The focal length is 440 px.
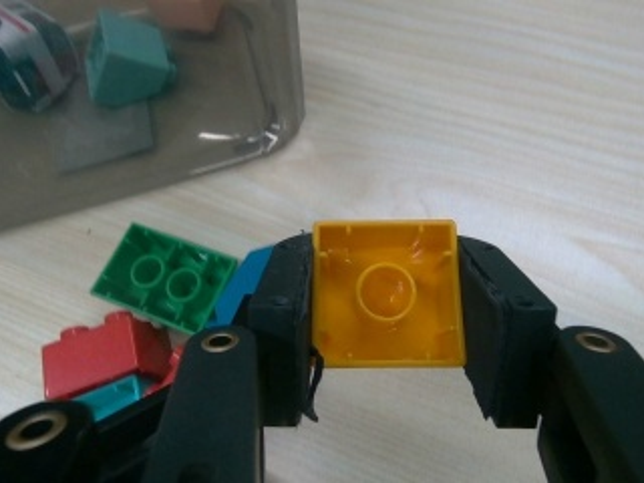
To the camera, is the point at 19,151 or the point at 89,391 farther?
the point at 19,151

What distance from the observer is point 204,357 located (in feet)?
0.224

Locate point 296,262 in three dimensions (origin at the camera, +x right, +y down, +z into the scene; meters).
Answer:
(-0.005, 0.004, 0.090)

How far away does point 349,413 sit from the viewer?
0.533ft

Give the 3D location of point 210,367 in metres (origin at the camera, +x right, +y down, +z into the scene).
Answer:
(-0.017, 0.019, 0.066)

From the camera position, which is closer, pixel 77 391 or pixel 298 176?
pixel 77 391

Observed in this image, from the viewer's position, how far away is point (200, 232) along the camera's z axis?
201mm

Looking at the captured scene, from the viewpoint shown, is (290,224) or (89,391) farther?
(290,224)

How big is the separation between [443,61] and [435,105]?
3.0 cm

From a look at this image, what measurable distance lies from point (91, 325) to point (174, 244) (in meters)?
0.052

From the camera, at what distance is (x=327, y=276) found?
0.321 feet

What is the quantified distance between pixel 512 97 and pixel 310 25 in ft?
0.389

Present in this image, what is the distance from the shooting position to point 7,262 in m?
0.205

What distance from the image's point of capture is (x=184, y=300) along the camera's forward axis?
6.44 inches

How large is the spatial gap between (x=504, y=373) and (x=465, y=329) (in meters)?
0.015

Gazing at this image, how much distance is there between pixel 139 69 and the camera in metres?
0.218

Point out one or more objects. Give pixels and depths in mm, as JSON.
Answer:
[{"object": "orange-yellow brick", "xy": [387, 294], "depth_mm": 95}]

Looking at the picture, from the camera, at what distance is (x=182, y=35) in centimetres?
24.5
